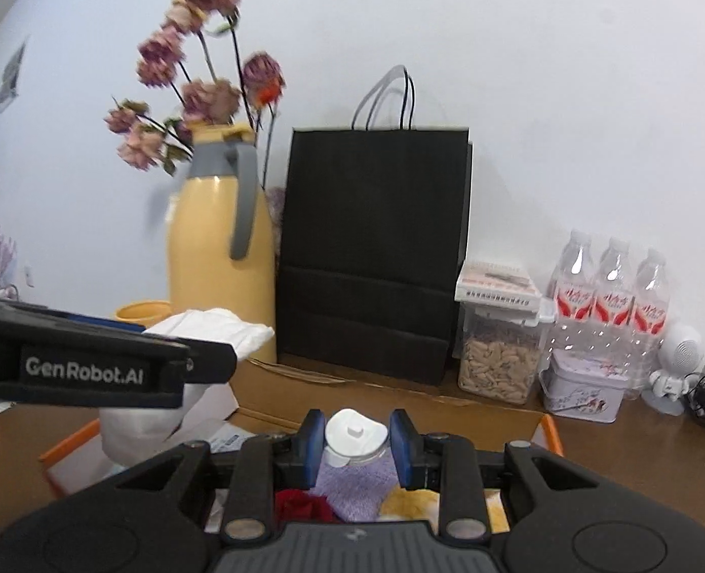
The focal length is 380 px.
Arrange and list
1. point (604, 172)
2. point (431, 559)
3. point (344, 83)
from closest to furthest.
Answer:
point (431, 559) → point (604, 172) → point (344, 83)

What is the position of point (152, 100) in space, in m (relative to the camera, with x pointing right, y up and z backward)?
(-0.473, 0.459, -0.732)

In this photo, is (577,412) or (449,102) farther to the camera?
(449,102)

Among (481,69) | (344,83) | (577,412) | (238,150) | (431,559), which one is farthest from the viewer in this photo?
(344,83)

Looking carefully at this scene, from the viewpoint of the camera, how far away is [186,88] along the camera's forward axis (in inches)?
16.69

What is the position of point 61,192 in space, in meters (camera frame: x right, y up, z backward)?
(-0.955, 0.342, -0.940)

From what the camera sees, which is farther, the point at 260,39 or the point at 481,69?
the point at 260,39

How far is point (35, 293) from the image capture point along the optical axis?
1134 millimetres

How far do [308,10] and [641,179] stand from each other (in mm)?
625

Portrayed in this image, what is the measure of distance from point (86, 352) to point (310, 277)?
0.449m

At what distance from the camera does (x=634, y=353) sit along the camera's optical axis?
42.3 cm

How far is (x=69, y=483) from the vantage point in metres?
0.166

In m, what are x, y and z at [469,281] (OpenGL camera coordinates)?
(0.131, 0.007, -0.409)

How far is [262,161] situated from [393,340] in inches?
15.01

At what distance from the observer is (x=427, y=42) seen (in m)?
0.504

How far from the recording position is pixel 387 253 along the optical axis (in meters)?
0.482

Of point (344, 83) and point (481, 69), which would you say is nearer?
point (481, 69)

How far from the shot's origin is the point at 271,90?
378mm

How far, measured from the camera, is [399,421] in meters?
0.119

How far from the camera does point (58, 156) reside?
3.022 ft

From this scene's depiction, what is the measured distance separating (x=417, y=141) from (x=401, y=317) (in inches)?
8.90

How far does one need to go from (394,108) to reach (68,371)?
579mm

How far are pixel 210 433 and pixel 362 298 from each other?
0.284 metres
